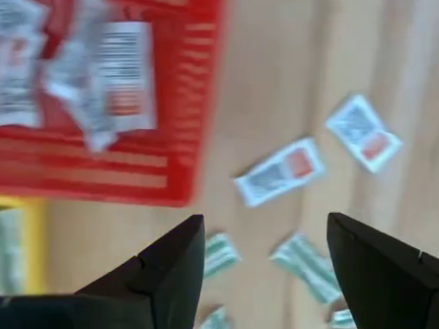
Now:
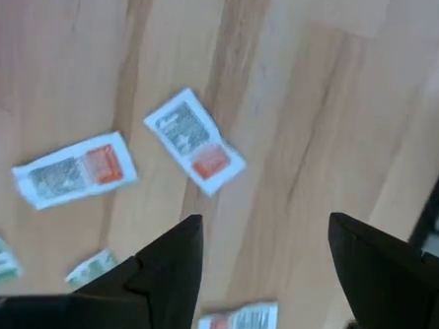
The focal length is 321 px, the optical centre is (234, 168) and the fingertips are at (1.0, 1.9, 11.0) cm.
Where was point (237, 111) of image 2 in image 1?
[394, 103]
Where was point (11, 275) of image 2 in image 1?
[232, 262]
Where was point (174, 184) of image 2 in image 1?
[348, 169]
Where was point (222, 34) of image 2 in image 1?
[382, 46]
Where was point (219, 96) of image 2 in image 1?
[381, 94]
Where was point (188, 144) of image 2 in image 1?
[360, 135]
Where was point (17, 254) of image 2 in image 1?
[236, 245]
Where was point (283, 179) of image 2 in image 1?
[428, 150]
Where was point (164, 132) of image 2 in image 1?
[341, 130]
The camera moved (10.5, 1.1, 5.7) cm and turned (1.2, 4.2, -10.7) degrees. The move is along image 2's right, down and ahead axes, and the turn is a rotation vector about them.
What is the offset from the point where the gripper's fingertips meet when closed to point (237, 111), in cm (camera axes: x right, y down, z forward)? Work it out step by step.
In image 1: (394, 103)
Lens distortion: small
Without the rotation = (394, 103) rotated by (-1.2, -4.2, 10.7) degrees = (373, 140)
Shift in x = 373 − 237 = 136 px
Pixels from centre = 373 − 234 = 139 px
Depth = (focal length × move right − pixels from centre × move ahead) ÷ shift = (321 × 10.5 − 139 × 5.7) ÷ 136 = (3370.5 − 792.3) ÷ 136 = 2578.2 ÷ 136 = 19.0 cm
Right of the camera = (x − centre x) × depth ÷ focal length = (237 − 234) × 19.0 ÷ 321 = 0.2 cm
Down from the camera = (y − centre y) × depth ÷ focal length = (111 − 168) × 19.0 ÷ 321 = -3.4 cm
From the fingertips = (right, down, depth) − fingertips = (0.2, -3.4, 19.0) − (1.0, 1.9, 11.0) = (-0.8, -5.3, 8.0) cm
If I closed now, would that point be between the fingertips? no
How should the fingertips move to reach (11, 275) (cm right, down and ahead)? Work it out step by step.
In image 1: (232, 262)
Lens distortion: small
Without the rotation = (232, 262) rotated by (-1.2, -4.2, 10.7) degrees = (190, 266)
Shift in x = 190 − 11 = 179 px
Pixels from centre = 190 − 234 = -44 px
Depth = (focal length × move right − pixels from centre × move ahead) ÷ shift = (321 × 10.5 − (-44) × 5.7) ÷ 179 = (3370.5 − (-250.8)) ÷ 179 = 3621.3 ÷ 179 = 20.2 cm
Right of the camera ≈ -14.3 cm
Down from the camera ≈ 6.8 cm
From the fingertips = (right, down, depth) − fingertips = (-14.3, 6.8, 20.2) − (1.0, 1.9, 11.0) = (-15.3, 4.9, 9.2) cm
If I closed now, would that point be between the fingertips? no
